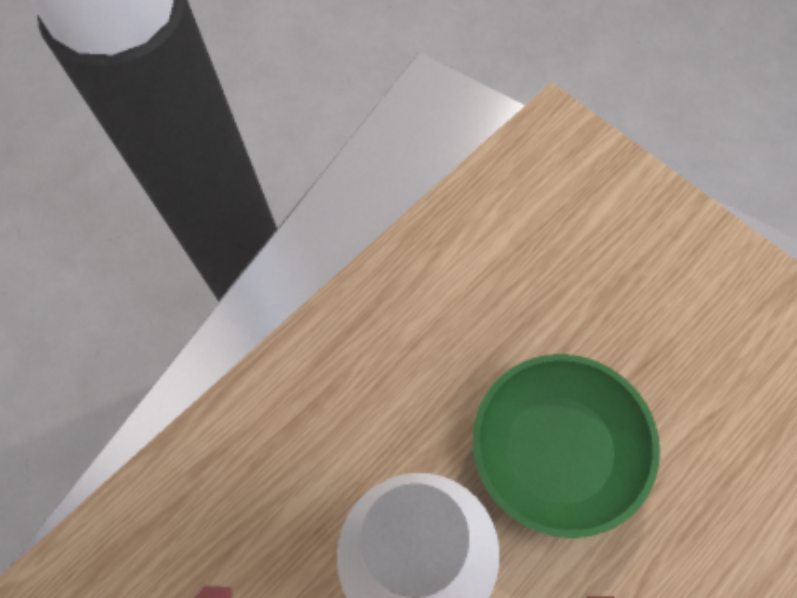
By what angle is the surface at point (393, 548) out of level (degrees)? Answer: 0
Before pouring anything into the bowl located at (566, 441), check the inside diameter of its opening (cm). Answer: 8
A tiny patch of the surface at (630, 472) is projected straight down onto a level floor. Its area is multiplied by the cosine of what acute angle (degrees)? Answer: 44
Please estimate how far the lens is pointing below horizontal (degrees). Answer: 65
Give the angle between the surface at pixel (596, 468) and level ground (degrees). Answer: 0
